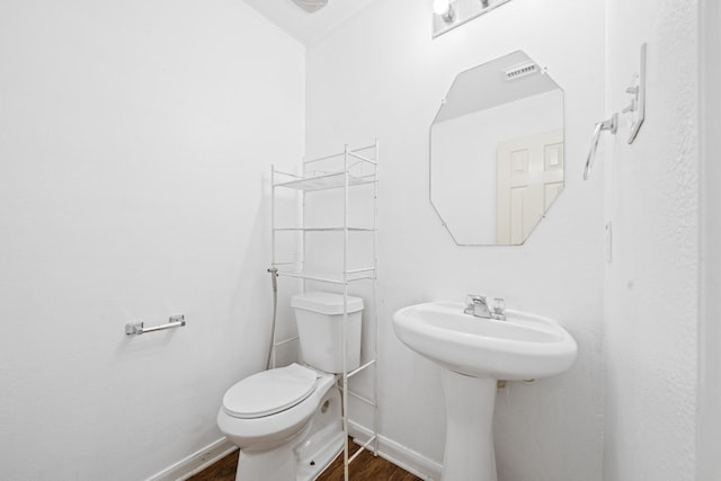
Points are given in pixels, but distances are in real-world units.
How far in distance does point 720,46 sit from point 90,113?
164 centimetres

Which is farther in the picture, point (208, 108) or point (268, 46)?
point (268, 46)

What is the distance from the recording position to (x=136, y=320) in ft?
3.93

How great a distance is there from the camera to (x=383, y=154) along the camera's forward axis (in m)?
1.52

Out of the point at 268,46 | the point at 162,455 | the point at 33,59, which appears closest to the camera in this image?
the point at 33,59

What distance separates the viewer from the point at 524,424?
3.64ft

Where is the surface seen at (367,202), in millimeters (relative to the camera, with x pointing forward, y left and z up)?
(1575, -41, 214)

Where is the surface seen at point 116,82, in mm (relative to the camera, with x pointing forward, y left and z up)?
(1153, 999, 646)

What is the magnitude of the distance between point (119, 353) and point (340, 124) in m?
1.55

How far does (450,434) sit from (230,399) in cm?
90

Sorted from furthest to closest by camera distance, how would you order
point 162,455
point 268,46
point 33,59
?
point 268,46, point 162,455, point 33,59

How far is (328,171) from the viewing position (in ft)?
5.89

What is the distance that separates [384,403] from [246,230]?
3.97 feet

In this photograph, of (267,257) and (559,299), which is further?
(267,257)

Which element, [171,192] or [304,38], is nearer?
[171,192]

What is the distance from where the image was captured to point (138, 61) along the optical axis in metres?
1.21

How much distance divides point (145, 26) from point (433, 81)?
1.31m

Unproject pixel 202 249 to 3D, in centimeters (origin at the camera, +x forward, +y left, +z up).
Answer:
(141, 79, -5)

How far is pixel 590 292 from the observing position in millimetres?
986

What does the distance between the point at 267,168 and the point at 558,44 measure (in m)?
1.48

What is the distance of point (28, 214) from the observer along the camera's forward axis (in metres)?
0.97

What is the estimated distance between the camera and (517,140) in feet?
3.73

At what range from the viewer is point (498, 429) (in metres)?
1.16
